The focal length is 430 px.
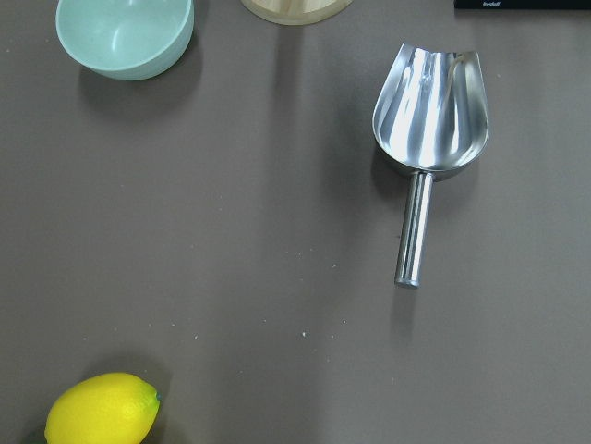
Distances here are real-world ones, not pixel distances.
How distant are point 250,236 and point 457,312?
19.4 centimetres

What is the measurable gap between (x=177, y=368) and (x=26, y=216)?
0.220 m

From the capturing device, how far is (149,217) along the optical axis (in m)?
0.414

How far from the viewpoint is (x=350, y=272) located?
382mm

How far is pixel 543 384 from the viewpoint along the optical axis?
1.134ft

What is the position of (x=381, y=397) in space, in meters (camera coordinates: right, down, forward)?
(0.071, 0.148, 0.357)

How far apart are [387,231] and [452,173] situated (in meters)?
0.076

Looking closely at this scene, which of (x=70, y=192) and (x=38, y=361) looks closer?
(x=38, y=361)

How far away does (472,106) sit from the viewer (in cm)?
37.1

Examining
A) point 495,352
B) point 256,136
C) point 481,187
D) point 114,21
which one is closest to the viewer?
point 495,352

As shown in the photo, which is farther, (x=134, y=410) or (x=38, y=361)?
(x=38, y=361)

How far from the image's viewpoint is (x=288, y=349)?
0.374m

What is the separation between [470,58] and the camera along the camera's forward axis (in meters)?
0.387

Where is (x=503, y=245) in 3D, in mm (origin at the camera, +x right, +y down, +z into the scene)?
(181, 22, 372)

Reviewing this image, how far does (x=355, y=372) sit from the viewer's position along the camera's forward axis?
36.4 cm

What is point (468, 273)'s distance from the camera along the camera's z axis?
0.371m

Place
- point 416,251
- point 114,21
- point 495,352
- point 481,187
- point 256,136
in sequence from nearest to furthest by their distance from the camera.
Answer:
point 416,251, point 495,352, point 481,187, point 256,136, point 114,21

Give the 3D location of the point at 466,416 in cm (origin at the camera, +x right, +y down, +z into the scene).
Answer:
(13.9, 15.9, 34.7)

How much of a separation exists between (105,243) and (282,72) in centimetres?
24.2

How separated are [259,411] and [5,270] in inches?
11.20

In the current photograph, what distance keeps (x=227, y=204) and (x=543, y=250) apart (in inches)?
11.21

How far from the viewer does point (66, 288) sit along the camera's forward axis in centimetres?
40.8
